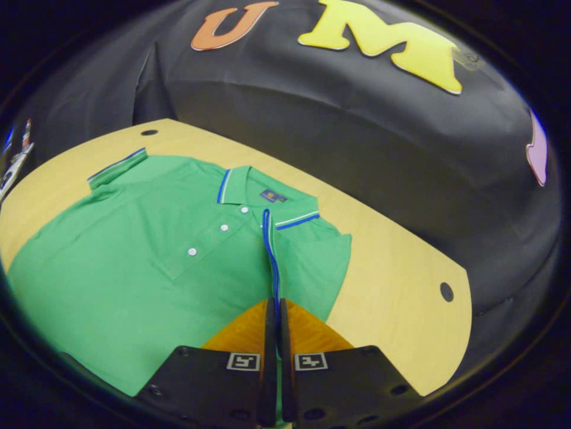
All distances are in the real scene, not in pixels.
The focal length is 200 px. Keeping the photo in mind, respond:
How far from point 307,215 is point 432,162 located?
29.0 cm

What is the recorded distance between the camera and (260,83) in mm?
341

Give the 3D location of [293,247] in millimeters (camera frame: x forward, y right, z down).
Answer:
(240, 11, 48)

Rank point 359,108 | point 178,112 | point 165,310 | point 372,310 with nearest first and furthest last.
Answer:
point 165,310 < point 372,310 < point 359,108 < point 178,112

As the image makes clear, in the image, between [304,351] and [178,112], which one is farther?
[178,112]

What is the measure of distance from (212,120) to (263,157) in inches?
8.44

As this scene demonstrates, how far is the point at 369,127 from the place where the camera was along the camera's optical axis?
0.311m

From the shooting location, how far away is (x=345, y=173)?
39.6 centimetres

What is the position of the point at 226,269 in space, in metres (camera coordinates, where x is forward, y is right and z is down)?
(0.180, -0.060, 0.064)

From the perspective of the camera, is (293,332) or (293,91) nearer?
(293,332)

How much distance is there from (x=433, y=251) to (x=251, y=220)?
0.422m

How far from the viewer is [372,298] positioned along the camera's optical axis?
0.674 feet

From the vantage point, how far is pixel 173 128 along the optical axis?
449 millimetres

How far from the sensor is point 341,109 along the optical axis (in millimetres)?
314

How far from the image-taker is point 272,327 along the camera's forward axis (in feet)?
0.306

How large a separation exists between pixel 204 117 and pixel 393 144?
498 millimetres

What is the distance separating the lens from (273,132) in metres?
0.410

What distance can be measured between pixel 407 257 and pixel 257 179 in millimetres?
330

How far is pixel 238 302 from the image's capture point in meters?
0.156

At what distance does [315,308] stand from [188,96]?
0.676 meters

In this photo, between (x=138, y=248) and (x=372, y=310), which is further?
(x=372, y=310)

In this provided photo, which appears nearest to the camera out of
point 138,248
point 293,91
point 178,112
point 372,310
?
point 138,248

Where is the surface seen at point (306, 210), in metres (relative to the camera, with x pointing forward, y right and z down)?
(0.308, 0.034, -0.008)
